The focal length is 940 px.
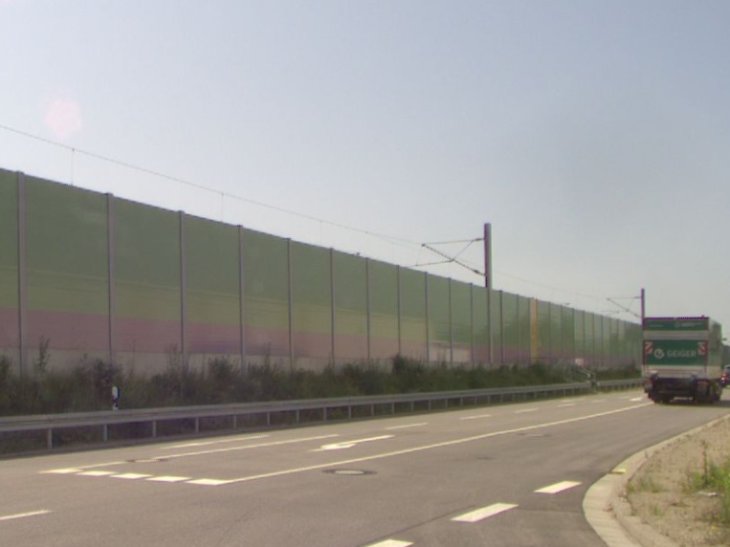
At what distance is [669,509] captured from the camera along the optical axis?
10.8 metres

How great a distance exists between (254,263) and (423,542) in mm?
27231

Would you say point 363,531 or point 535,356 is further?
point 535,356

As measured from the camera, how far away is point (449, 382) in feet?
167

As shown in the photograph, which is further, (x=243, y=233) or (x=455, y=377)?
(x=455, y=377)

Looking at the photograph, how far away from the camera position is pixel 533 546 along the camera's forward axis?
8665mm

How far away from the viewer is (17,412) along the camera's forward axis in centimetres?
2194

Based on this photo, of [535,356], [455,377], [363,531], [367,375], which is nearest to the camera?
[363,531]

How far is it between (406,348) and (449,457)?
30835mm

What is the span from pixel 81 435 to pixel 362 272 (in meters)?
23.2

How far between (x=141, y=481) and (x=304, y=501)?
2799 mm

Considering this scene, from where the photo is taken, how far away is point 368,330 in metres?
44.4

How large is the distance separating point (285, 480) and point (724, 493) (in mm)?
5394

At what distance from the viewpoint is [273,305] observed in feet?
119

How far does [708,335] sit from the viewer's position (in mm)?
42870

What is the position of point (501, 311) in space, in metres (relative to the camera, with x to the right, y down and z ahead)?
(8.52, 2.44, 63.68)

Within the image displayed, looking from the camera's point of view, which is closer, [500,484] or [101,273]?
[500,484]

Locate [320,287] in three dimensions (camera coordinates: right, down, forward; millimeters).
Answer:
(-1949, 556, 40134)

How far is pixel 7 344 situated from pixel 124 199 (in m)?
6.81

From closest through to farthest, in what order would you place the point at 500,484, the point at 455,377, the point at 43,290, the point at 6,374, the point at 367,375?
the point at 500,484
the point at 6,374
the point at 43,290
the point at 367,375
the point at 455,377

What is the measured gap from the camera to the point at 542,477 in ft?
48.3

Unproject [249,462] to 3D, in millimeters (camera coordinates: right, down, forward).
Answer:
(-1966, 3102, 15906)

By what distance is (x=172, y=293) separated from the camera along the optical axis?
30.3 m
